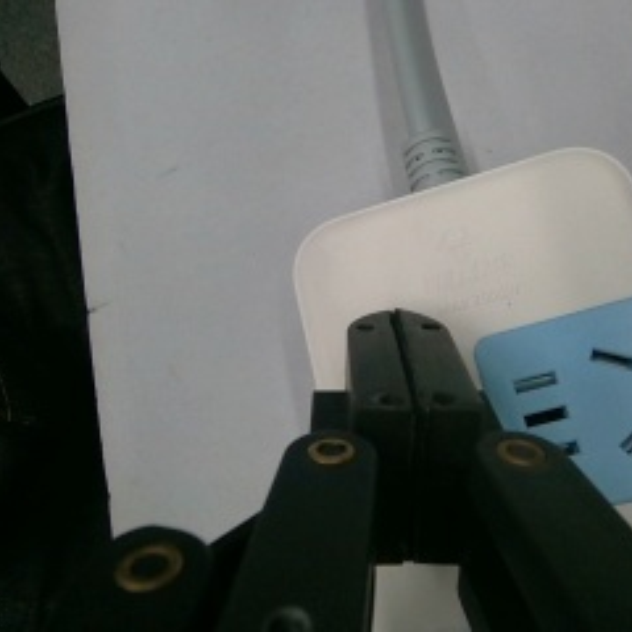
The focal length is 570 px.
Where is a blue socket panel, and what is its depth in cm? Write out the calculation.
Pixel: (601, 396)
Edges: (570, 315), (623, 502)
Apparent size = sqrt((623 - 570)^2 + (502 - 315)^2) = 194 px
True size ≈ 3.4 cm
Depth = focal length * true size / apparent size = 570 * 3.4 / 194 = 10.0 cm
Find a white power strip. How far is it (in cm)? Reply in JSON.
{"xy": [506, 322], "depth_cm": 10.8}
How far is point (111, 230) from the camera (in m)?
0.17
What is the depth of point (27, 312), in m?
0.30
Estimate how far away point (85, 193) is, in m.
0.17
